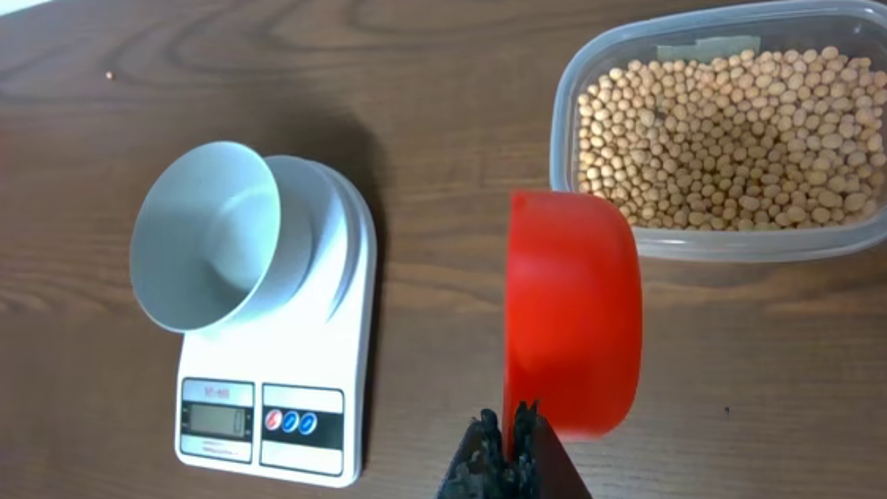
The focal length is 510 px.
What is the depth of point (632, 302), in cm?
11.0
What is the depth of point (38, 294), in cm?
47.9
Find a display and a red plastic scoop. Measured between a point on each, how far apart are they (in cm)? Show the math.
Display: pixel (220, 420), depth ~ 35.8 cm
Red plastic scoop: pixel (573, 292), depth ~ 10.7 cm
Offset in the image plane ~ 23.1 cm
Depth offset = 35.8 - 10.7 = 25.1 cm
Distance = sqrt(offset in the image plane**2 + depth offset**2) = sqrt(23.1**2 + 25.1**2) = 34.1 cm
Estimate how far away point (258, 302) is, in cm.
29.5
